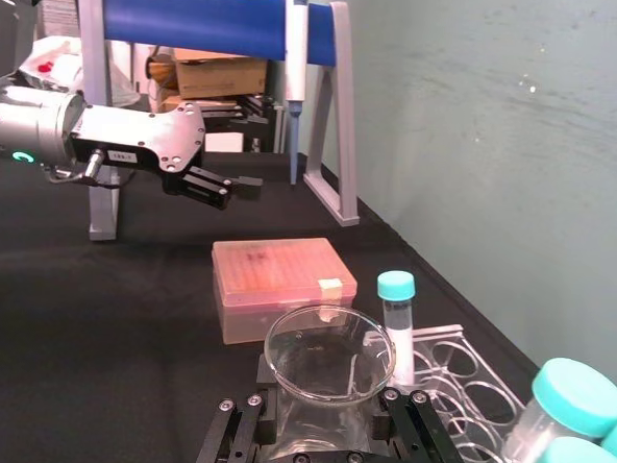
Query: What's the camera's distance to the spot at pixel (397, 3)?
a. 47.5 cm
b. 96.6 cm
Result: b. 96.6 cm
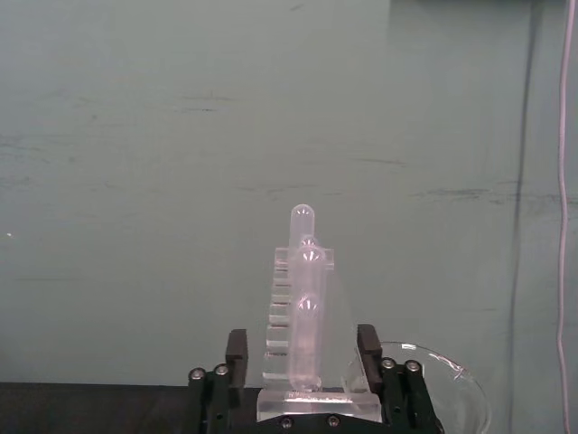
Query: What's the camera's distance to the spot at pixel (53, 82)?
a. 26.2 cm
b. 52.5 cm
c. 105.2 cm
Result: b. 52.5 cm
